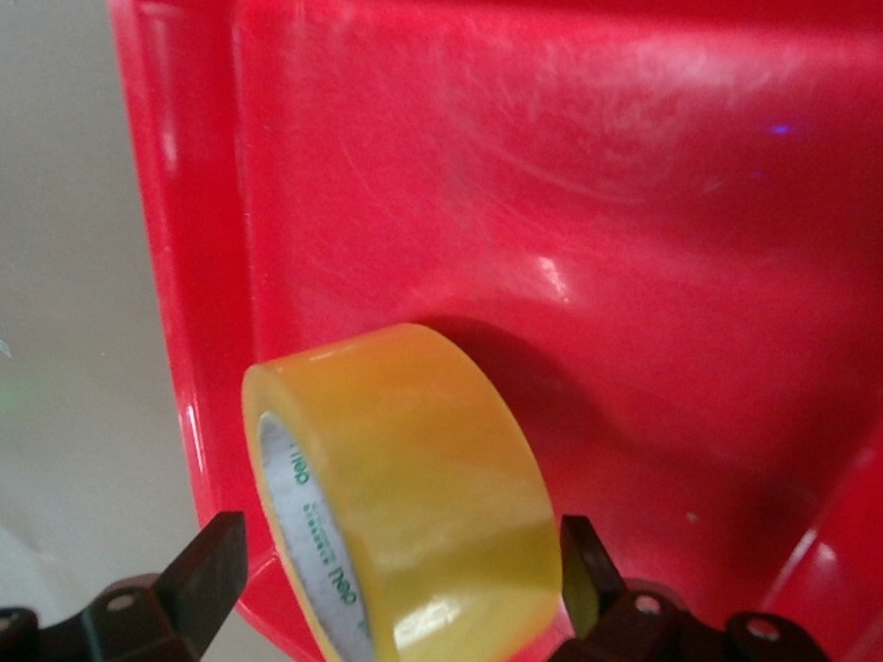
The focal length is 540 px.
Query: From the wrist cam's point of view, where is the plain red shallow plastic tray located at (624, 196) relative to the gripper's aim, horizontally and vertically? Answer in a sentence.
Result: Move 5.8cm right and 9.8cm up.
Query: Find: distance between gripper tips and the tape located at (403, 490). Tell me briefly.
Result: Something like 5.4cm.
